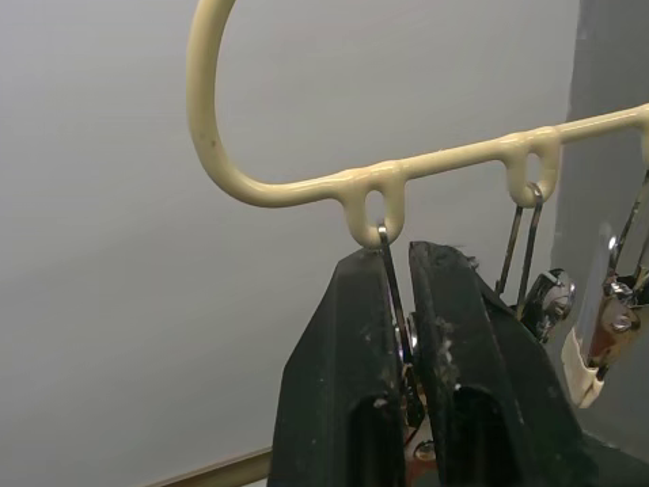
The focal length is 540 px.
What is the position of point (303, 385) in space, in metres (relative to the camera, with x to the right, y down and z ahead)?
(-0.003, 0.018, 0.070)

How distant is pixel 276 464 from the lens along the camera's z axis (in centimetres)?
6.5

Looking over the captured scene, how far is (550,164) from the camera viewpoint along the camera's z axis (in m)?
0.132

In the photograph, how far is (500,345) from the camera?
0.069m

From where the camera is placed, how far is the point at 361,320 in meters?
0.075

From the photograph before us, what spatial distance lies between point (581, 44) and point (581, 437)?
848 millimetres

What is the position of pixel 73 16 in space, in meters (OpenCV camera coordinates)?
(-0.285, -0.259, 0.621)

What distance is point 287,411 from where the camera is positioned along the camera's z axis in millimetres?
68

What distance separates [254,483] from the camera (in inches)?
39.46

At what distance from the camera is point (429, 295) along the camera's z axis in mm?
77

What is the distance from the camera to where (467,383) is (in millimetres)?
63

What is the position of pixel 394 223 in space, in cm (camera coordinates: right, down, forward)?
(1.6, -0.5, 11.8)

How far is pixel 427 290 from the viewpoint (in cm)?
7.8
